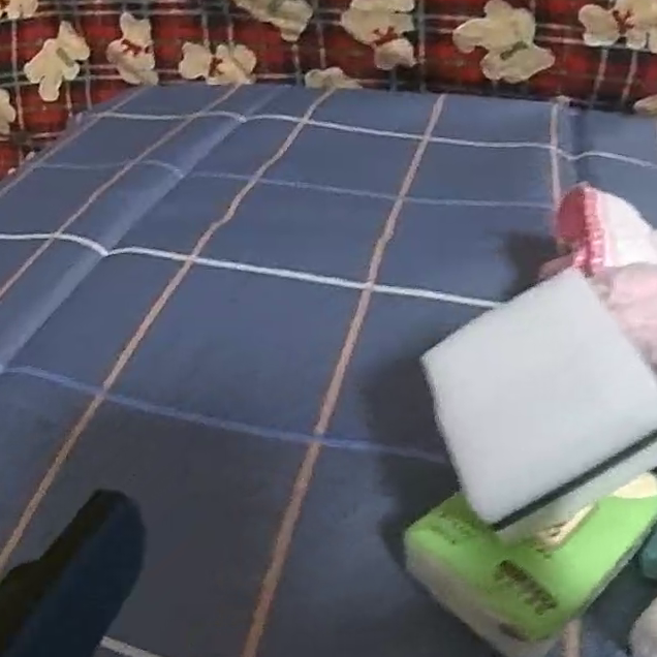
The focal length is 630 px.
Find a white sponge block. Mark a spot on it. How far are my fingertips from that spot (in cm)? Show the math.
Where the fingertips would meet: pixel (400, 481), depth ≈ 13.1 cm
White sponge block: pixel (549, 401), depth ≈ 15.2 cm
Forward = object depth - fingertip depth = 15.2 - 13.1 = 2.1 cm
Right of the fingertips ≈ 3.6 cm
Down from the fingertips ≈ -1.4 cm
Distance = √(forward² + right² + down²) = √(2.1² + 3.6² + (-1.4)²) = 4.4 cm
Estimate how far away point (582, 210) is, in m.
0.245
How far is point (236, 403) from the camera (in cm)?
22.8
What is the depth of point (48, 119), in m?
0.549
